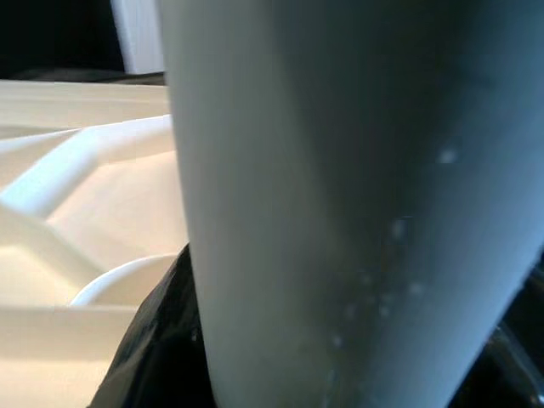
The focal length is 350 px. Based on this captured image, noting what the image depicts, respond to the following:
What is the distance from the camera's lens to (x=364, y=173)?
0.043 meters

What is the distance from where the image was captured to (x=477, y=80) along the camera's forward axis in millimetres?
39

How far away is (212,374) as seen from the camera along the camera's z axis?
0.198ft

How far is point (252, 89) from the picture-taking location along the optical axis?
0.044m

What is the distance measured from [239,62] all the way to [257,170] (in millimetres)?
14

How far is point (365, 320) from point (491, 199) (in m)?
0.025

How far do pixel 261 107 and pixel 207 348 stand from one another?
4.3 cm

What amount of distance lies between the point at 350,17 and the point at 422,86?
11 mm

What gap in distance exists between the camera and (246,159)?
0.154ft

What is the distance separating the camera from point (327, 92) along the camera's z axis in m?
0.040

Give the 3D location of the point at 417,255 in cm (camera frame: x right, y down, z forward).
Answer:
(2.1, 0.8, 4.8)

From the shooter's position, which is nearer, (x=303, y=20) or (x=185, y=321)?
(x=303, y=20)

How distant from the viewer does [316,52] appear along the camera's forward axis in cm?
3.9

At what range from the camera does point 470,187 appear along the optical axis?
45 mm

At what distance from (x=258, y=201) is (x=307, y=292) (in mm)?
16

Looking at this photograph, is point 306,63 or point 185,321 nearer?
point 306,63

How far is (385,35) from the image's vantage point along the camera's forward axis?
0.121 feet

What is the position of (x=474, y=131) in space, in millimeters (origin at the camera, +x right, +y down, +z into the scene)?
(25, -8, 42)

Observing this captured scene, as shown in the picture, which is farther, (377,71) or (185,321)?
(185,321)

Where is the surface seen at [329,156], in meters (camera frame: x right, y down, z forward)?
(0.007, -0.005, 0.043)
